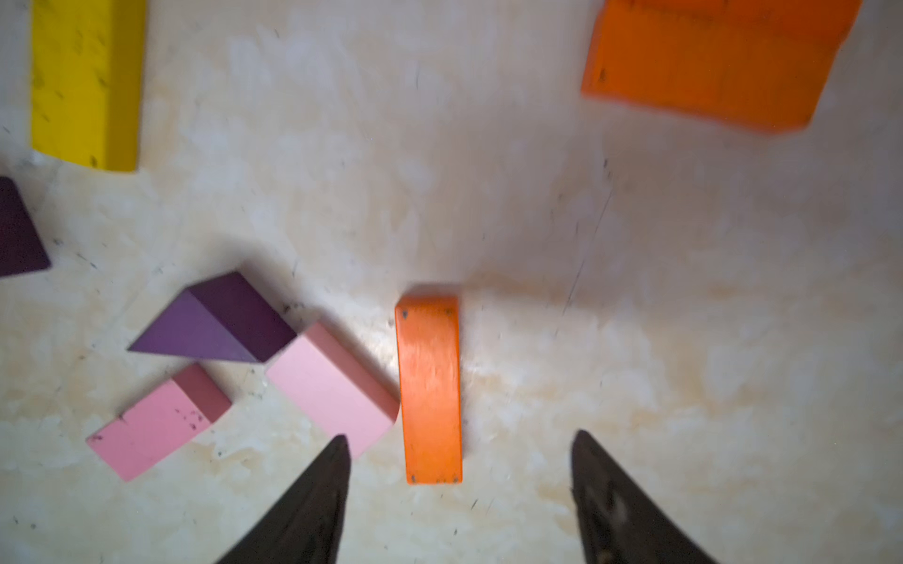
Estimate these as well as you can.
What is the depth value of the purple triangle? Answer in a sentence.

In camera coordinates, the purple triangle has a depth of 13.0 centimeters.

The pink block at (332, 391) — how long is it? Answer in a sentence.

In the real world, the longest dimension of the pink block at (332, 391) is about 6.0 centimeters.

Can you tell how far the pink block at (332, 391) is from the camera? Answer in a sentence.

Looking through the camera, the pink block at (332, 391) is about 15.2 centimeters away.

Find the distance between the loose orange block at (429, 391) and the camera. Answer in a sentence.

The depth of the loose orange block at (429, 391) is 15.3 centimeters.

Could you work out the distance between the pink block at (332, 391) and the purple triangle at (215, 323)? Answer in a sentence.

The vector from the pink block at (332, 391) to the purple triangle has a length of 5.7 centimeters.

